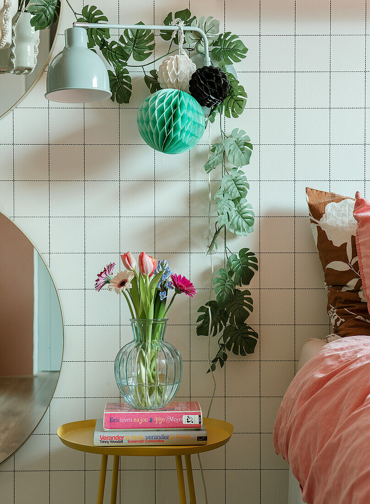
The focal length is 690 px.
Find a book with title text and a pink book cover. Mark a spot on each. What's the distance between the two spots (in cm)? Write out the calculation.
Book with title text: at (147, 436), depth: about 147.6 cm
Pink book cover: at (153, 417), depth: about 148.7 cm
Gap across the image: about 4.1 cm
Depth gap = 148.7 - 147.6 = 1.1 cm
Straight-line distance = sqrt(gap across the image^2 + depth gap^2) = sqrt(4.1^2 + 1.1^2) = 4.2 cm
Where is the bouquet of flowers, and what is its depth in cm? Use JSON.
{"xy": [147, 323], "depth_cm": 154.3}
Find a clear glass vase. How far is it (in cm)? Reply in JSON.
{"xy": [148, 367], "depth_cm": 152.8}
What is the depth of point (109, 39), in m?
1.743
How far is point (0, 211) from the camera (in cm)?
175.2
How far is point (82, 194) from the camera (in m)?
1.768
